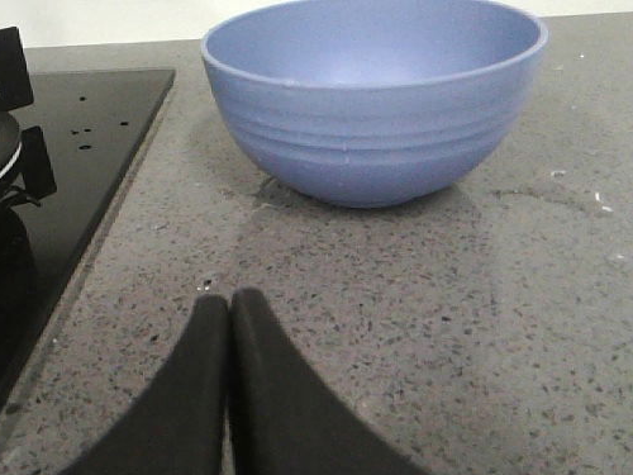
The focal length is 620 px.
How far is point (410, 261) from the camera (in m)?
0.248
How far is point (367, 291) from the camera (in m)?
0.234
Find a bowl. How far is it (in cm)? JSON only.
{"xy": [369, 100], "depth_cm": 21.8}
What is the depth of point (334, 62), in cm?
34.8
